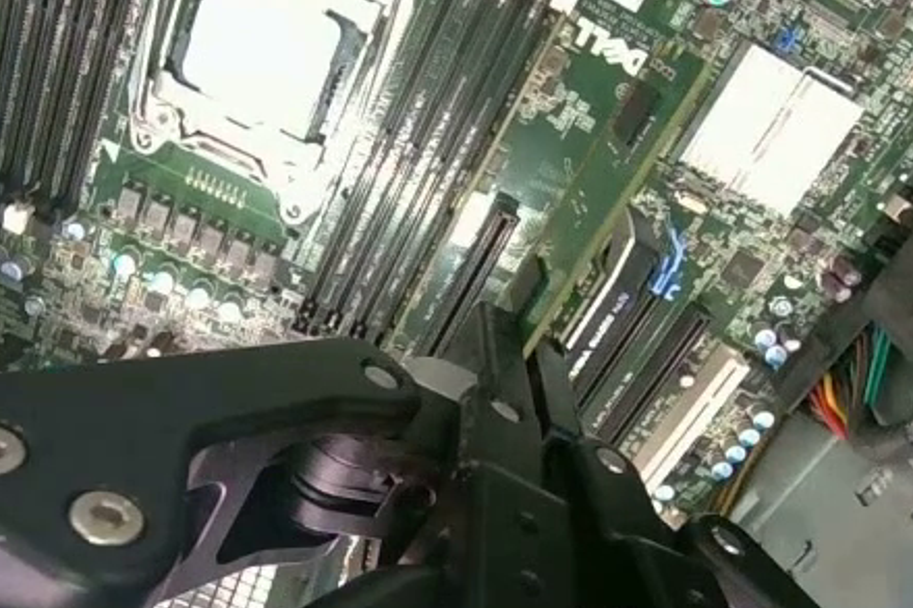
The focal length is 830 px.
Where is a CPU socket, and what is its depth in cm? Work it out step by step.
Location: (277, 21)
Edges: (141, 35), (383, 84)
Size in pixels = √((383 − 141)² + (84 − 35)²) = 247 px
True size ≈ 7.9 cm
Depth = focal length × true size / size in pixels = 830 × 7.9 / 247 = 26.5 cm
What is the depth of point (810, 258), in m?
0.296
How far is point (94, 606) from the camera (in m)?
0.069
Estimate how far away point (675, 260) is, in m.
0.283
